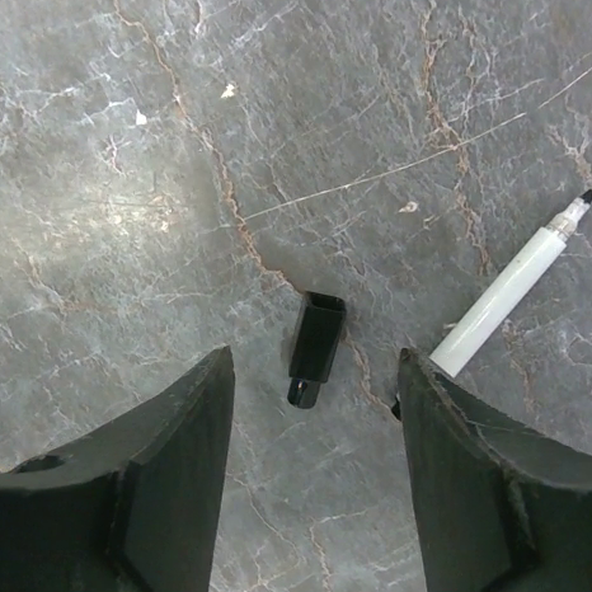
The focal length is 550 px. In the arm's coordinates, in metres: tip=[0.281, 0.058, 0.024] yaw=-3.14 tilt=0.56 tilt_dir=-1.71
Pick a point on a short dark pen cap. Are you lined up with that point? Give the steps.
Short dark pen cap: pixel (323, 314)
Going straight down, the gripper lands at: (314, 349)
Error right in the picture ≈ 0.002 m
Error up in the picture ≈ 0.011 m
Picture right, in the arm's axes = (cos(yaw), sin(yaw)) = (cos(-3.14), sin(-3.14)) = (-1.000, -0.002)
Picture up, in the arm's axes = (-sin(yaw), cos(yaw)) = (0.002, -1.000)
Move = error right × picture right + error up × picture up = 0.002 × (-1.000, -0.002) + 0.011 × (0.002, -1.000) = (-0.002, -0.011) m
Goal = tip + move = (0.281, 0.058) + (-0.002, -0.011) = (0.279, 0.047) m
Distance to move = √((-0.002)² + (-0.011)²) = 0.011 m
Lined up (within 0.02 m)? 0.011 < 0.02, so yes
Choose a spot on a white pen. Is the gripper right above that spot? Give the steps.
White pen: pixel (544, 248)
Going straight down, the gripper lands at: (314, 349)
Error right in the picture ≈ 0.065 m
Error up in the picture ≈ 0.028 m
Picture right, in the arm's axes = (cos(yaw), sin(yaw)) = (cos(-3.14), sin(-3.14)) = (-1.000, -0.002)
Picture up, in the arm's axes = (-sin(yaw), cos(yaw)) = (0.002, -1.000)
Move = error right × picture right + error up × picture up = 0.065 × (-1.000, -0.002) + 0.028 × (0.002, -1.000) = (-0.065, -0.028) m
Goal = tip + move = (0.281, 0.058) + (-0.065, -0.028) = (0.216, 0.030) m
Distance to move = √((-0.065)² + (-0.028)²) = 0.071 m
Lined up (within 0.02 m)? 0.071 ≥ 0.02, so no
